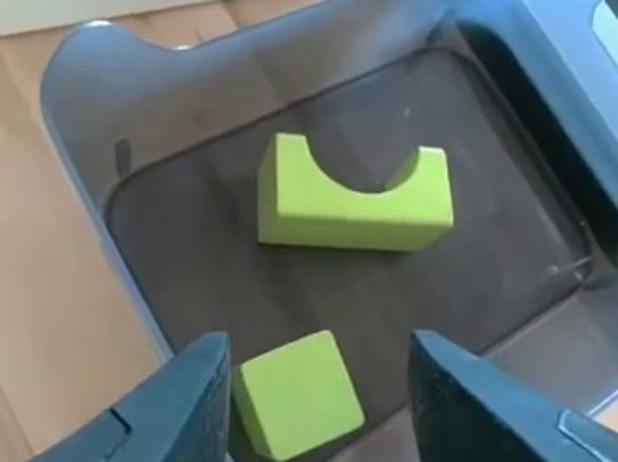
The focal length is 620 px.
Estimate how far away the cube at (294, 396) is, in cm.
17.7
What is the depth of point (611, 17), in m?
0.21
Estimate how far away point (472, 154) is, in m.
0.26
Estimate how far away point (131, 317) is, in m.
0.20
